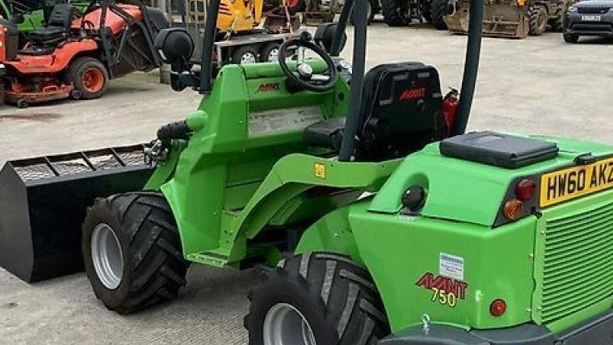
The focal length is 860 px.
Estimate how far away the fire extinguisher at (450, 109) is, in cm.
404.7
